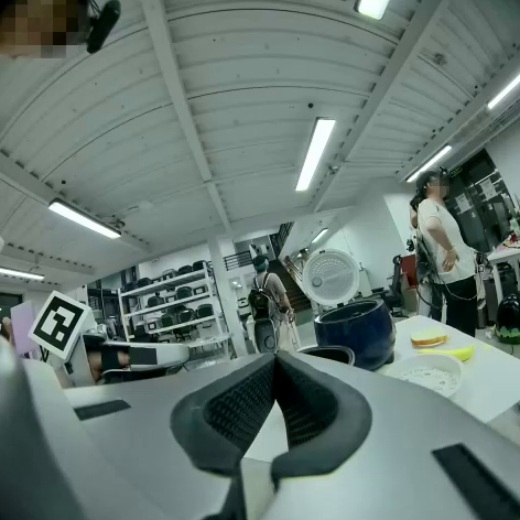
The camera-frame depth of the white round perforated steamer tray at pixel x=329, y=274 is 764 mm.
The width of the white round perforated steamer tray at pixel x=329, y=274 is 262 mm.
